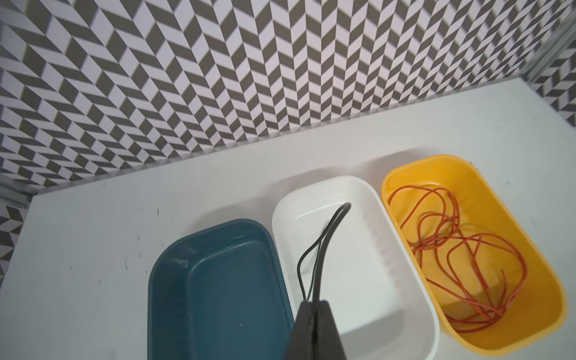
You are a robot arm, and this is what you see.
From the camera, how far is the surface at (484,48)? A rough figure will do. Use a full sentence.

The depth of the surface at (484,48) is 44 cm.

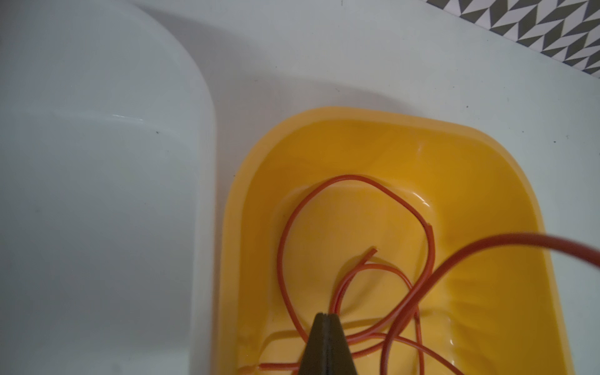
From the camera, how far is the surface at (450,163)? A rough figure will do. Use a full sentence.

The depth of the surface at (450,163) is 15 cm.

